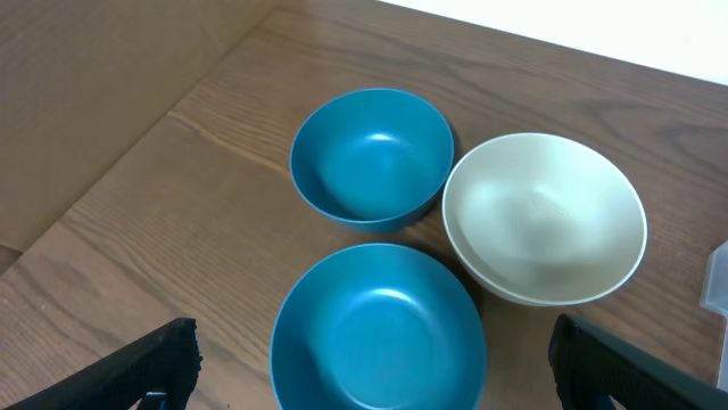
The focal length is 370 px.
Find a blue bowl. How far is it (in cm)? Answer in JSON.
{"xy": [378, 342], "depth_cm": 34.1}
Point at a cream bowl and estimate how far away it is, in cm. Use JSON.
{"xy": [544, 216], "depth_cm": 38.6}
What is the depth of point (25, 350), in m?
0.39
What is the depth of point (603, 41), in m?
0.48
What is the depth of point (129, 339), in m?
0.38
